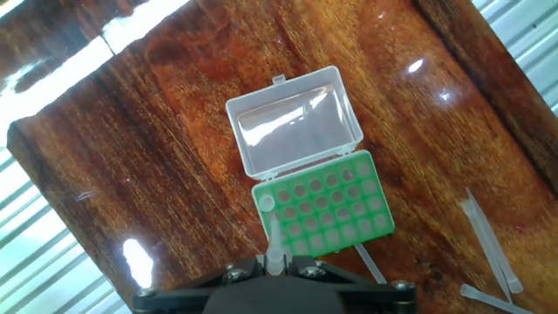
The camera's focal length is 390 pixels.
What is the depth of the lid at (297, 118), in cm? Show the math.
Real span ~ 14.8 cm
Endpoints: (236, 139), (349, 102)
Apparent span = sqrt((349 - 236)**2 + (139 - 102)**2) = 119 px
Distance from the camera = focal length * real span / apparent span = 390 * 14.8 / 119 = 48.5 cm
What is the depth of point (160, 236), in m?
0.525
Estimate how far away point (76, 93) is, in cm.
52.2
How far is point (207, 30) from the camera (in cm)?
52.0
